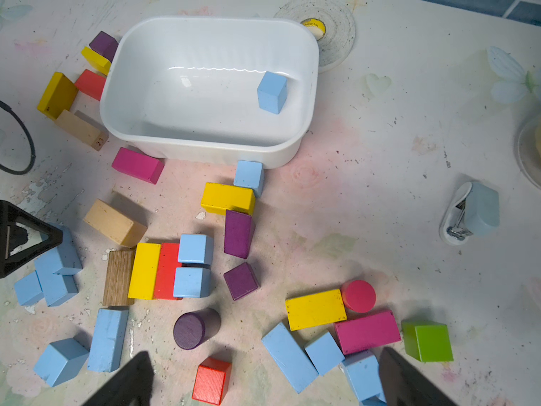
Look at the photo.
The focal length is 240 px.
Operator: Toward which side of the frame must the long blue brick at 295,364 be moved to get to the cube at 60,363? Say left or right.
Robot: left
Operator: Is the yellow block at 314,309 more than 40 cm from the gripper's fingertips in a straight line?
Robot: no
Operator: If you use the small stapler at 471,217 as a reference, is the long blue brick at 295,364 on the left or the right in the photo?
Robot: left
